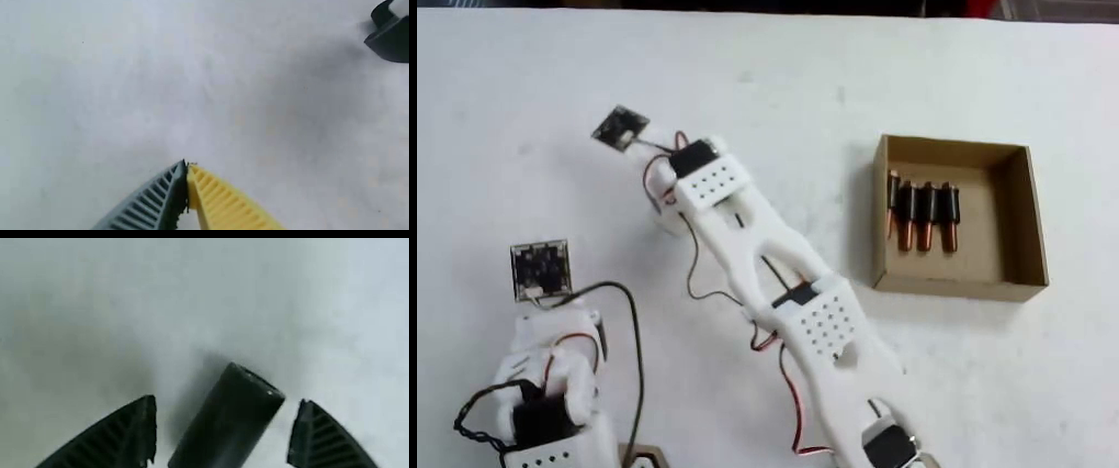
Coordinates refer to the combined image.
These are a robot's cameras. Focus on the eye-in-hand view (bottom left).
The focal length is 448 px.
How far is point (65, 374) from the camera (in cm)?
12.5
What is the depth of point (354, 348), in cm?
13.0
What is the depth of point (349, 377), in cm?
13.2
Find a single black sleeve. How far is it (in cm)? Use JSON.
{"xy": [226, 432], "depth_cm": 11.9}
